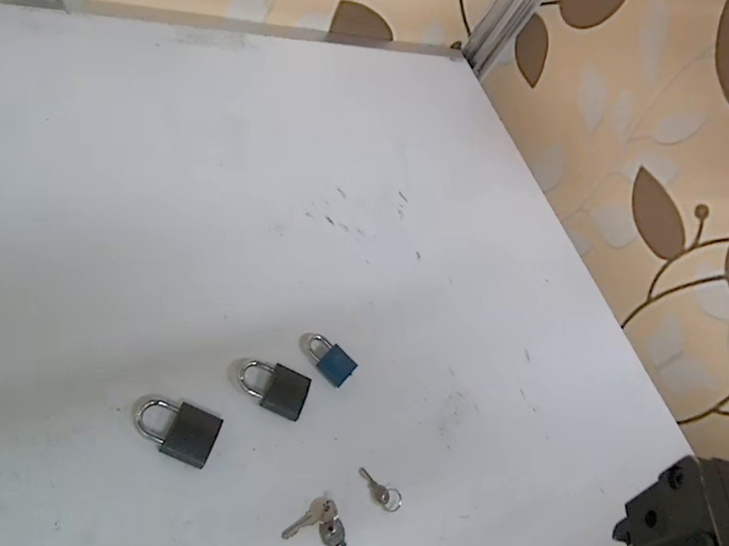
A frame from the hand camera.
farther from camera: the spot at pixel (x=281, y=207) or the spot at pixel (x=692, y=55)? the spot at pixel (x=692, y=55)
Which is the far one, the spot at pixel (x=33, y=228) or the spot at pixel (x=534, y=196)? the spot at pixel (x=534, y=196)
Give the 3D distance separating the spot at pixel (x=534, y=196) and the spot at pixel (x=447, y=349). 0.282 meters
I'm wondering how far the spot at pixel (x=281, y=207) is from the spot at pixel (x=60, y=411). 0.236 meters
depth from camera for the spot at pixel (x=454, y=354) 0.583 meters
